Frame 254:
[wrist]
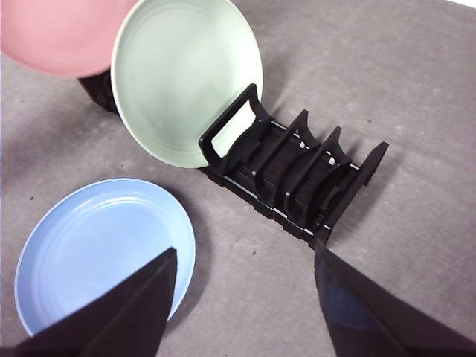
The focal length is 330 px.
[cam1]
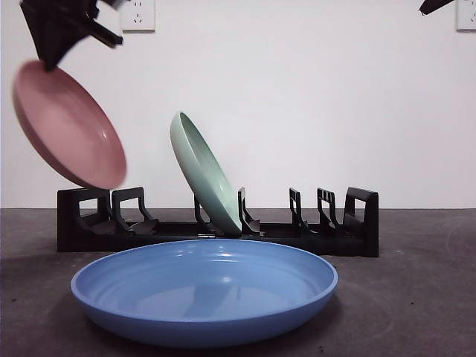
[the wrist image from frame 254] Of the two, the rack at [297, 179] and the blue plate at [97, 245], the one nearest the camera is the rack.
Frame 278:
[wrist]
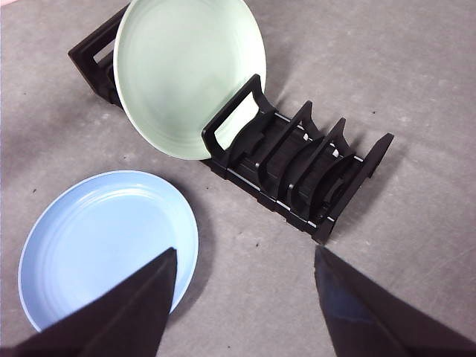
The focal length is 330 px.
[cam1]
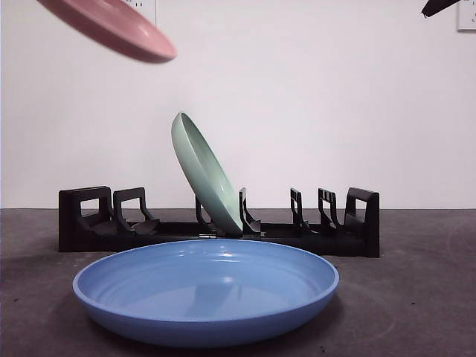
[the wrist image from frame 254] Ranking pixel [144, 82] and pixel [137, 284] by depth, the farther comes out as pixel [144, 82].
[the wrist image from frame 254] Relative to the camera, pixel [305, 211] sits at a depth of 15 inches.
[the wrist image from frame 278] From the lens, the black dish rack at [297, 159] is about 16 inches away.
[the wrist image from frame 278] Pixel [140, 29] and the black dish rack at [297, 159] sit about 9 inches from each other.
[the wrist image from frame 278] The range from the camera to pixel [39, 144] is 19 inches.
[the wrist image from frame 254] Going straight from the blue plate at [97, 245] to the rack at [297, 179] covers 10 inches.
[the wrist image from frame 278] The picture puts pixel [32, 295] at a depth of 14 inches.
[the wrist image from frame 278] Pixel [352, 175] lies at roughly 15 inches from the camera.
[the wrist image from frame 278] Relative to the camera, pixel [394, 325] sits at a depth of 3 inches.
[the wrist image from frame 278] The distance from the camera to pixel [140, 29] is 13 inches.
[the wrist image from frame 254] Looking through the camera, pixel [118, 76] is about 13 inches away.
